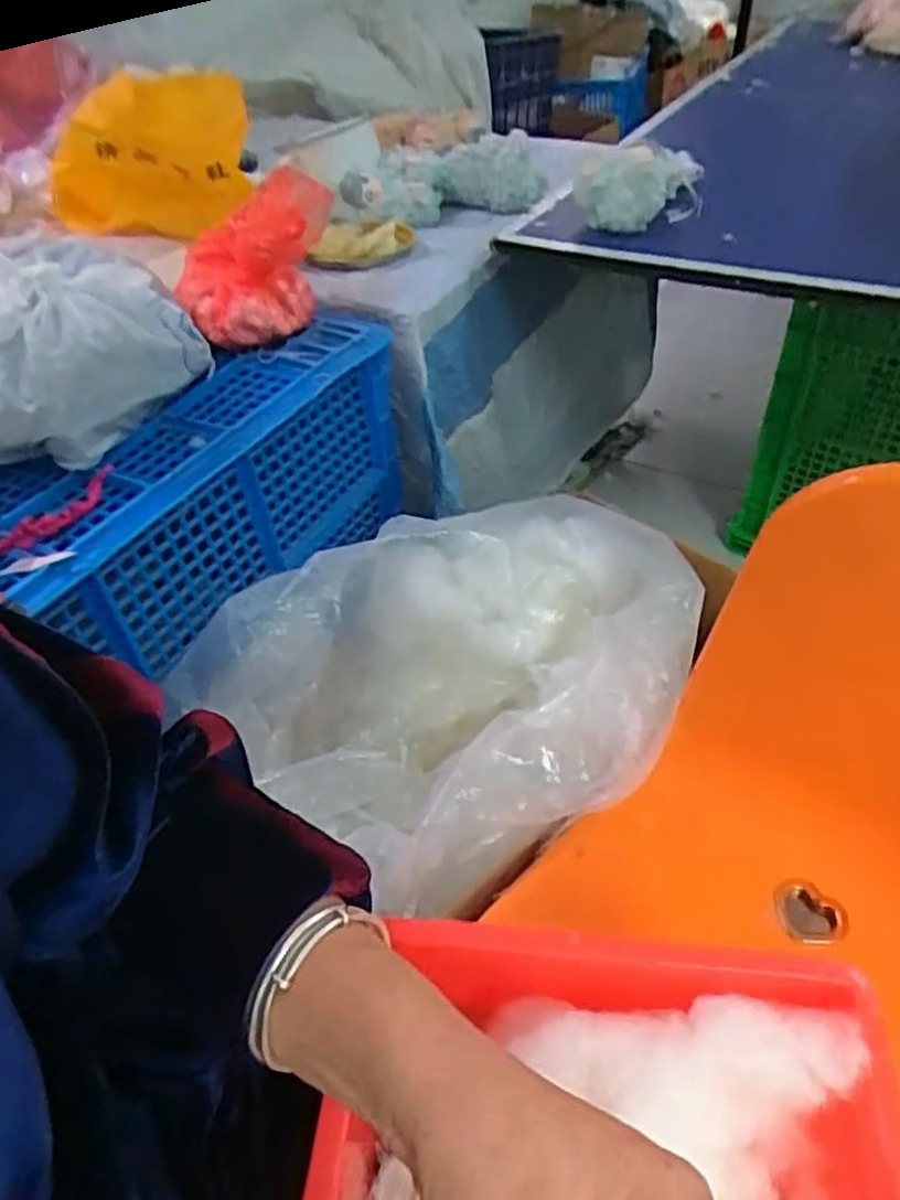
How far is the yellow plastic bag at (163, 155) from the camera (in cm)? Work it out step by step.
Edge pixels: (49, 184), (251, 184)
Physical size ≈ 19.6 cm
Apparent size = 251 - 49 = 202 px
Focal length ≈ 770 px
Depth = focal length * physical size / apparent size = 770 * 19.6 / 202 = 74.7 cm
